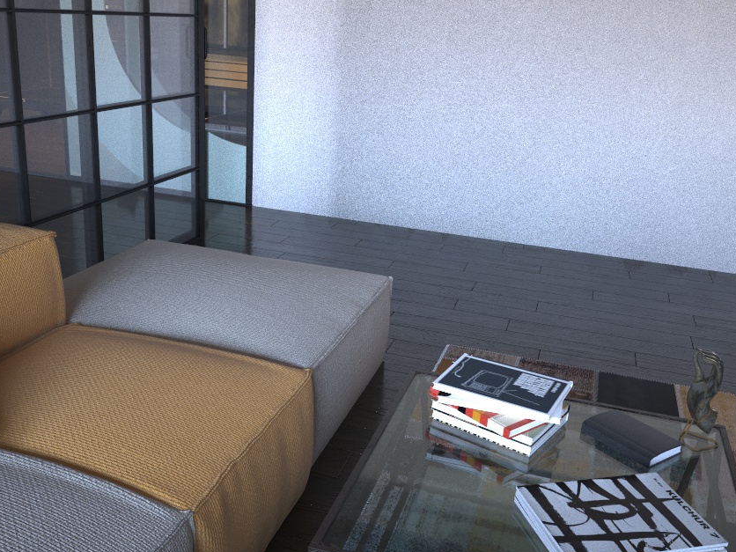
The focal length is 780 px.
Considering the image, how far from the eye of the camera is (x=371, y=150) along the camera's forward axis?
485 centimetres

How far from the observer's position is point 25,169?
9.27 feet

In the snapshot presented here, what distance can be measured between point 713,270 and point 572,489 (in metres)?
3.43

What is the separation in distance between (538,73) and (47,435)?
3588 mm

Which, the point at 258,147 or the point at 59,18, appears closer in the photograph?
the point at 59,18

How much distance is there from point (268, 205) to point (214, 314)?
2887mm

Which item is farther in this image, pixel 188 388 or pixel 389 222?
pixel 389 222

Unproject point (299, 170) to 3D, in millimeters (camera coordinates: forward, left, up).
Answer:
(5026, 438, 678)

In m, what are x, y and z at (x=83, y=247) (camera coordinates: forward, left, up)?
(3.24, 1.18, 0.12)

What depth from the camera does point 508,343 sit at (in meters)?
3.26

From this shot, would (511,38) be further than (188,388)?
Yes

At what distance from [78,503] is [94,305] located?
107 centimetres

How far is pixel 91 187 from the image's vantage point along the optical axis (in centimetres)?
323

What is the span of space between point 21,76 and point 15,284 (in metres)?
1.06

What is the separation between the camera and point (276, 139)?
501 centimetres

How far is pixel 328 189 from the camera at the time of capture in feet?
16.4

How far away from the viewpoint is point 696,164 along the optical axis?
434 centimetres

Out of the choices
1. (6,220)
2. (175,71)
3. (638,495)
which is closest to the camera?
(638,495)

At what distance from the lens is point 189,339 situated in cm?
223

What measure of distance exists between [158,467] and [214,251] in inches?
58.5

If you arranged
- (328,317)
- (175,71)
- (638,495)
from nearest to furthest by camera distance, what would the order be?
1. (638,495)
2. (328,317)
3. (175,71)

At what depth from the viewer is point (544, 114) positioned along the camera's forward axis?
4.49 metres

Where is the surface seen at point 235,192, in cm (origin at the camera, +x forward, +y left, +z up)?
(522, 88, 56)
